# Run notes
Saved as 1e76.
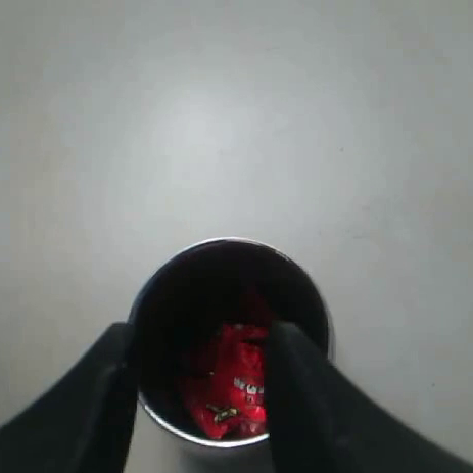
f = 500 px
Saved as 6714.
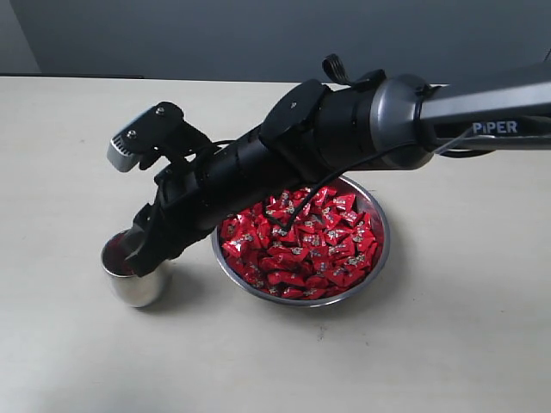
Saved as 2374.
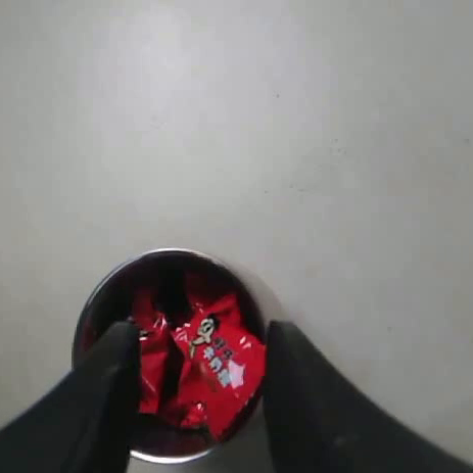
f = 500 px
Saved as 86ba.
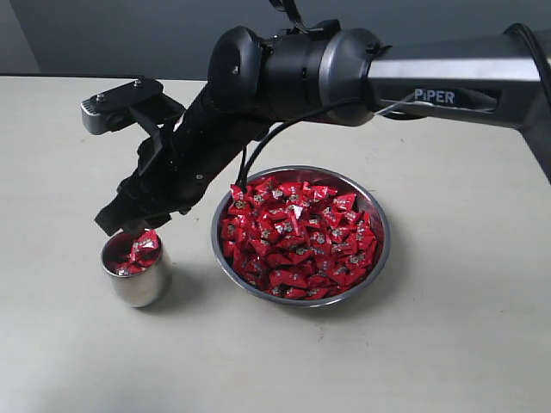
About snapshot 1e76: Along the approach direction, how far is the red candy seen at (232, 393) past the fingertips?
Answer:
4.6 centimetres
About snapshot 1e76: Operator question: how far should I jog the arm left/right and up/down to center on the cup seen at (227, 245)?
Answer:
0.9 centimetres right; 0.3 centimetres up
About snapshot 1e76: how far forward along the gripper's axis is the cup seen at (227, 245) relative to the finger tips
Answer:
6.1 centimetres
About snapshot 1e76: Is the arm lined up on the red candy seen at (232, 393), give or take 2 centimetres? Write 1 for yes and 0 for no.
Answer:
0
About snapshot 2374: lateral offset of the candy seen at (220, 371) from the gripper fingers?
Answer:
0.6 centimetres right
